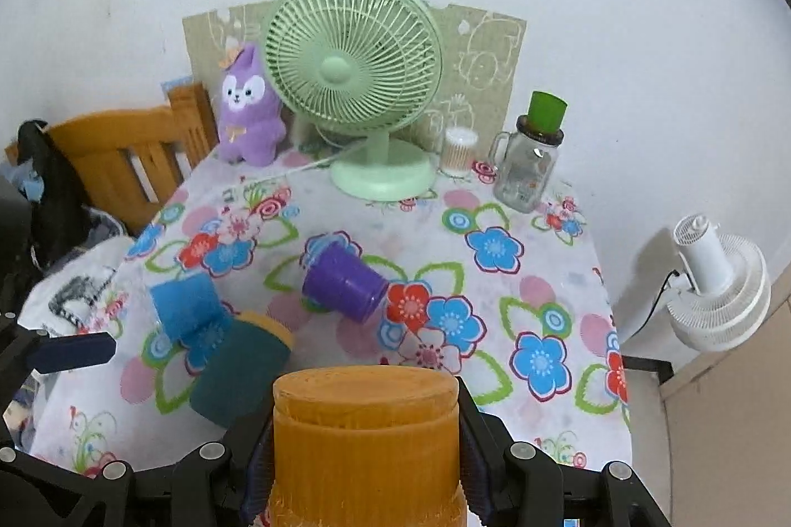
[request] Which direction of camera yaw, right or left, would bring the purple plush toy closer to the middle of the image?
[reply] Left.
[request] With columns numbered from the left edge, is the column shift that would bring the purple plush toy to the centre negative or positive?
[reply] Positive.
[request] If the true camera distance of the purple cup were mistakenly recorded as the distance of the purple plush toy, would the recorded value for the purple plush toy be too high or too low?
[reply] Too low.
